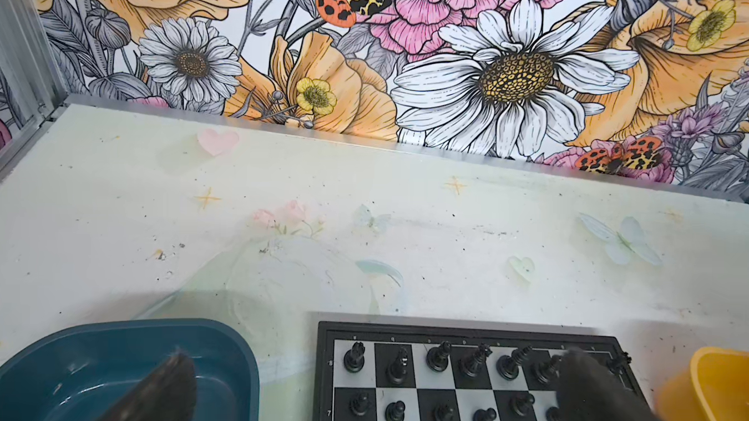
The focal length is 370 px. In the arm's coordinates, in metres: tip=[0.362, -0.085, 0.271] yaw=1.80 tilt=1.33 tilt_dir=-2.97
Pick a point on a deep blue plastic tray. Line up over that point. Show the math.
Deep blue plastic tray: at (50, 377)
Spot straight below the gripper: below the image
Error right in the image ≈ -0.182 m
Error up in the image ≈ 0.070 m
Image right, in the arm's axes = (cos(yaw), sin(yaw)) = (cos(1.80), sin(1.80)) = (-0.227, 0.974)
Image up, in the arm's axes = (-sin(yaw), cos(yaw)) = (-0.974, -0.227)
Move = error right × image right + error up × image up = -0.182 × (-0.227, 0.974) + 0.070 × (-0.974, -0.227) = (-0.027, -0.193) m
Goal = tip + move = (0.362, -0.085) + (-0.027, -0.193) = (0.335, -0.278) m
Distance to move = √((-0.027)² + (-0.193)²) = 0.195 m
Lined up before moving (within 0.02 m)? 0.195 ≥ 0.02, so no
